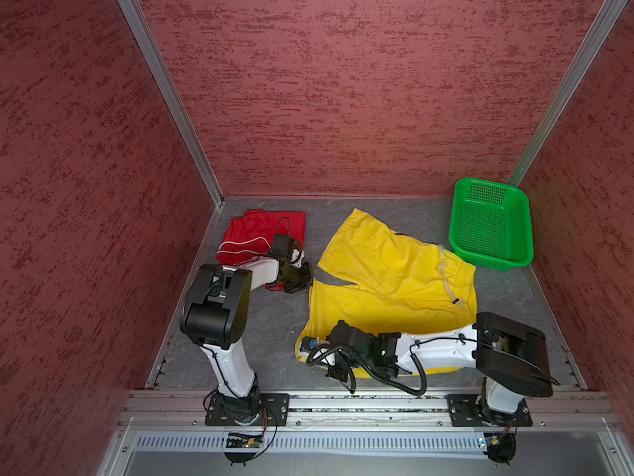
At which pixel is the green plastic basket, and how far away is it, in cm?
(490, 227), 113.7 cm
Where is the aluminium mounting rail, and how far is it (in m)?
(142, 409), 0.775 m
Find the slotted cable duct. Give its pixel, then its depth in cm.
(280, 442), 71.3 cm
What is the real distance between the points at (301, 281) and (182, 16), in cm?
77.5
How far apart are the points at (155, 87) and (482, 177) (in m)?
1.17
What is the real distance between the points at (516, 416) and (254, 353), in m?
0.66
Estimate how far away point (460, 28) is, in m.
0.79
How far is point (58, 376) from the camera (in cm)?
57.8
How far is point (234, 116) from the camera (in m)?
0.99
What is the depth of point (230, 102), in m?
0.95
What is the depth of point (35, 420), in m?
0.54
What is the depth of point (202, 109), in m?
0.98
